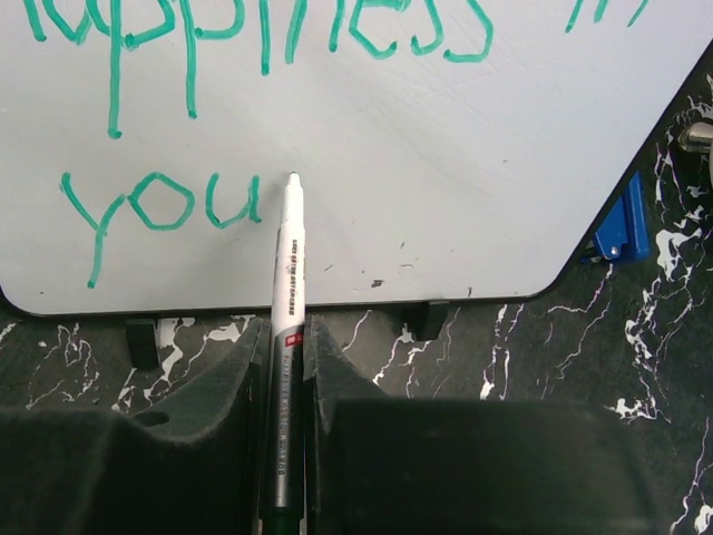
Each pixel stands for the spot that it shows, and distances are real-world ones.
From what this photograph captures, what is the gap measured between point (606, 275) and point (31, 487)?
394 mm

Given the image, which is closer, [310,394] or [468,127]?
[310,394]

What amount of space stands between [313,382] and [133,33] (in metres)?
0.13

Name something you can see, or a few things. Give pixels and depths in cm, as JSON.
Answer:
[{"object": "white-and-silver marker", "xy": [290, 251], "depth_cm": 15.7}]

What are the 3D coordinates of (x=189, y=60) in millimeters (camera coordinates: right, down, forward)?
(-56, -70, 159)

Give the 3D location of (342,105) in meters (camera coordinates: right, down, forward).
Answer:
(-0.006, -0.061, 0.184)

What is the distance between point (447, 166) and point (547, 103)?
1.82 inches

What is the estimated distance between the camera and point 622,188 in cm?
25.0

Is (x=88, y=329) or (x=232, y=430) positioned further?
(x=88, y=329)

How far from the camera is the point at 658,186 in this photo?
0.40m

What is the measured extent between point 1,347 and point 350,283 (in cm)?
17.9

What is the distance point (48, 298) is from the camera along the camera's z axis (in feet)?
0.69

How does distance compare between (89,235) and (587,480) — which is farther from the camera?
(89,235)

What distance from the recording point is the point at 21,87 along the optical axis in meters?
0.15

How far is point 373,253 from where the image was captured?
24.0cm

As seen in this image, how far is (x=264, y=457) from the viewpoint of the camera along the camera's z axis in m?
0.11

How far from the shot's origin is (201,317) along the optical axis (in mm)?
262

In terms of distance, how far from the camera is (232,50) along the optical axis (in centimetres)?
16.0
